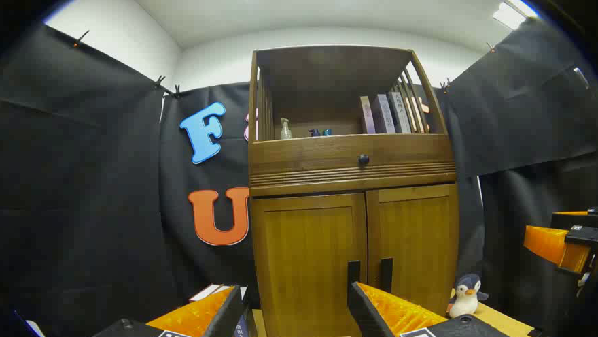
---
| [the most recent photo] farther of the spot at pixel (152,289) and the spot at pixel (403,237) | the spot at pixel (152,289) |
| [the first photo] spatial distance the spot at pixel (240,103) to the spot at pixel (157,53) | 110.4 centimeters |
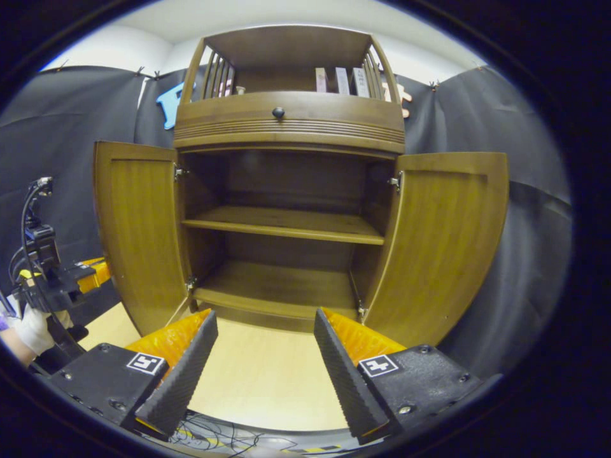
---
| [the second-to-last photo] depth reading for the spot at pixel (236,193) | 93.4 centimeters |
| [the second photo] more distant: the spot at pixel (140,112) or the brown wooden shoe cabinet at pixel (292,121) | the spot at pixel (140,112) |
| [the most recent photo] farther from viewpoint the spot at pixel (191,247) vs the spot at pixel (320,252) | the spot at pixel (320,252) |
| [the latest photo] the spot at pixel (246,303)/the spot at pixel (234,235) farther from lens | the spot at pixel (234,235) |
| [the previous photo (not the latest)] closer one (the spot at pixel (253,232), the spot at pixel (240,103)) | the spot at pixel (253,232) |
